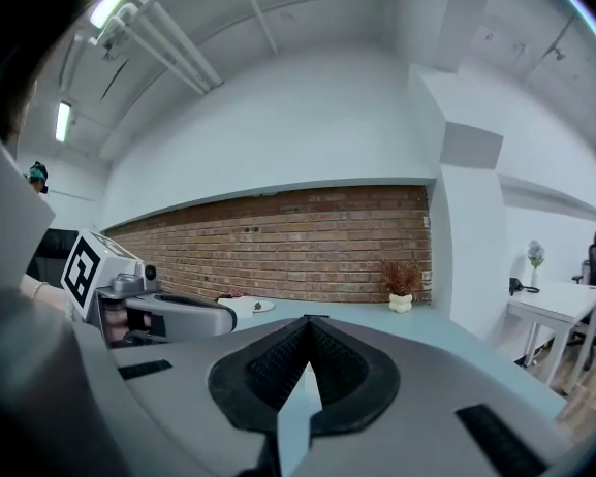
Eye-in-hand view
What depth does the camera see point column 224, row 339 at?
0.07 m

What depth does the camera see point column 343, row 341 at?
0.07 m

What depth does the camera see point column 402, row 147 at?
0.68 m

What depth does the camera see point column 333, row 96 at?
0.82 m

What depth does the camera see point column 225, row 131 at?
1.05 m

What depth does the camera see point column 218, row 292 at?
1.08 m

